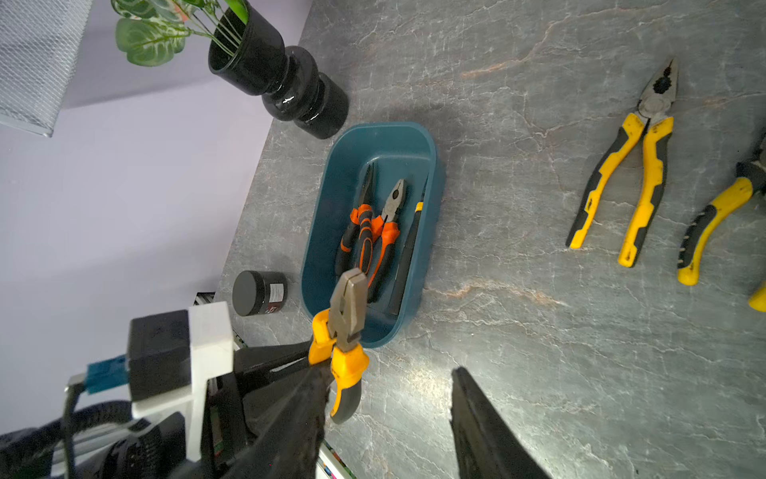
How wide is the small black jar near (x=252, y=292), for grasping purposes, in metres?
Around 0.086 m across.
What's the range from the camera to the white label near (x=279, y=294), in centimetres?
The white label near (x=279, y=294) sits about 45.4 cm away.
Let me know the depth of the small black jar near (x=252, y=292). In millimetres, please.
That's 425 mm.
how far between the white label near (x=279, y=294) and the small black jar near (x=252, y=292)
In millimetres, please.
roughly 43 mm
